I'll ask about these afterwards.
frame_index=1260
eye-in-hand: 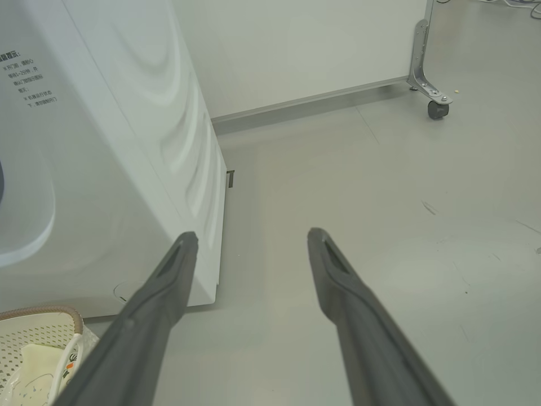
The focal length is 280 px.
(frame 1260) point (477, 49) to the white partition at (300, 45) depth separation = 309 millimeters.
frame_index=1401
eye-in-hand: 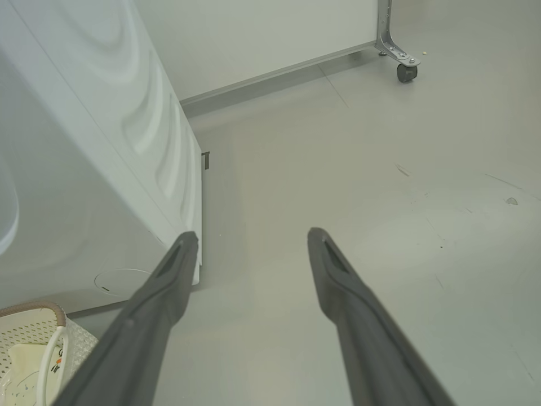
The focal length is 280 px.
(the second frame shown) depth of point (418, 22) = 1063 millimeters.
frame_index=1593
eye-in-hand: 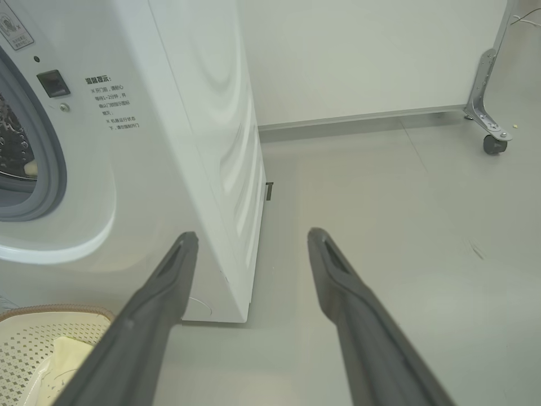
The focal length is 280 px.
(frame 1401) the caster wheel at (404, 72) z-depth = 823 millimeters.
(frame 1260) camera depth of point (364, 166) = 741 millimeters.
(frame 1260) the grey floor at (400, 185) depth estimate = 672 millimeters.
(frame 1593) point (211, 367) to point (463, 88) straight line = 978 millimeters.
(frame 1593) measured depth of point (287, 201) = 755 millimeters.
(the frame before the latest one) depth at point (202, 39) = 765 millimeters.
